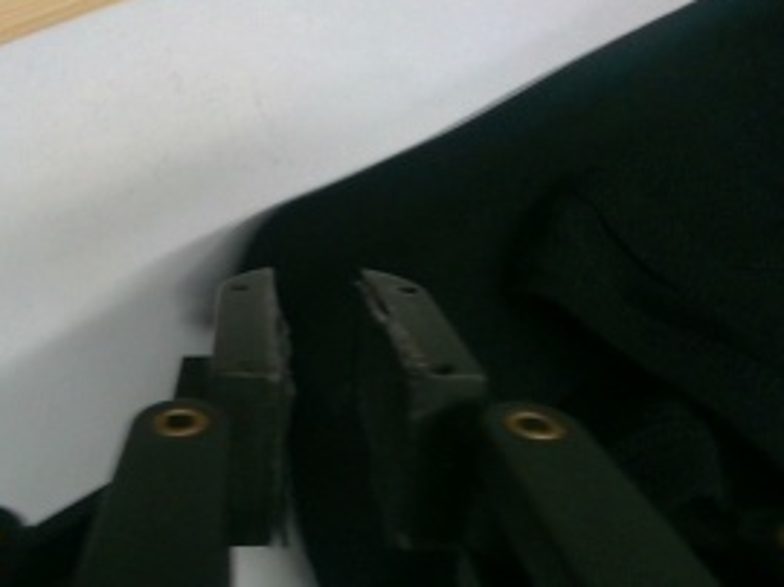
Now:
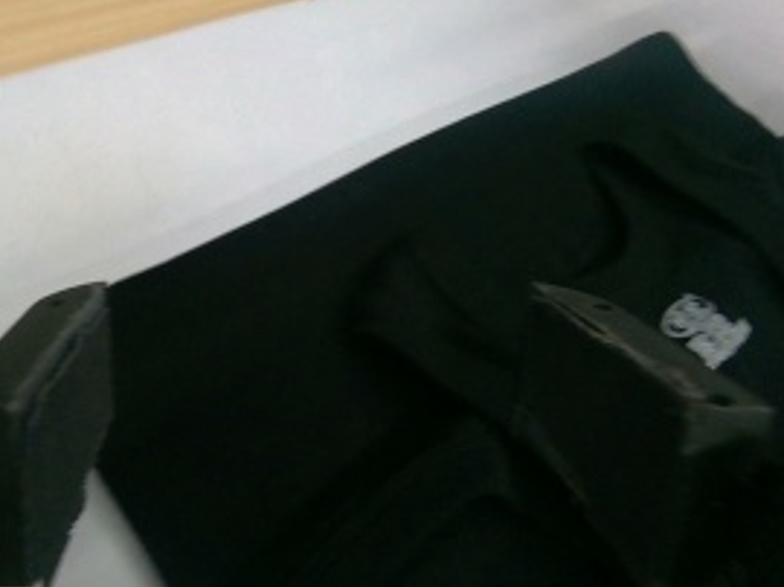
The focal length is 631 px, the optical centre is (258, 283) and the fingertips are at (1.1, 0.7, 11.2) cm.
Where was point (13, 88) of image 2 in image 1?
[121, 16]
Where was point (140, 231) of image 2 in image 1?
[265, 170]
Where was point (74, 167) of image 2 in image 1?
[190, 100]
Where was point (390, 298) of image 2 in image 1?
[560, 252]
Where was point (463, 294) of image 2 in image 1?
[649, 246]
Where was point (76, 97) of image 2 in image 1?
[189, 22]
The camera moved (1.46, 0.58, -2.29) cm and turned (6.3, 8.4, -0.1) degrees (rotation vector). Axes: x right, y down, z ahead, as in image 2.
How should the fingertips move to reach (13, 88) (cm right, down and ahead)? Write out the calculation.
Same point in image 1: (121, 16)
Lens distortion: small, but the point shifts too little to triangulate reliably
Depth by eye ≈ 22.8 cm
Right of the camera = (x - centre x) × depth / focal length = (13 - 258) × 22.8 / 631 = -8.9 cm
Down from the camera = (y - centre y) × depth / focal length = (88 - 283) × 22.8 / 631 = -7.0 cm
Offset = (right, down, depth) - fingertips = (-8.9, -7.0, 22.8) - (1.1, 0.7, 11.2) = (-10.0, -7.7, 11.6) cm
Between the fingers? no
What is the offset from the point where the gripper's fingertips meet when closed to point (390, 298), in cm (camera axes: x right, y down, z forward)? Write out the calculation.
Same point in image 1: (560, 252)
Lens distortion: small
Without the rotation = (560, 252) rotated by (-6.3, -8.4, 0.1) degrees = (453, 322)
Disparity in x = 453 - 390 = 63 px
Pixels from centre = 453 - 258 = 195 px
Depth = (focal length × move right - pixels from centre × move ahead) / disparity = (631 × 1.46 - 195 × (-2.29)) / 63 = (921.26 - (-446.55)) / 63 = 1367.81 / 63 = 21.7 cm
Right of the camera = (x - centre x) × depth / focal length = (390 - 258) × 21.7 / 631 = 4.5 cm
Down from the camera = (y - centre y) × depth / focal length = (298 - 283) × 21.7 / 631 = 0.5 cm
Offset = (right, down, depth) - fingertips = (4.5, 0.5, 21.7) - (1.1, 0.7, 11.2) = (3.4, -0.2, 10.5) cm
Between the fingers? no
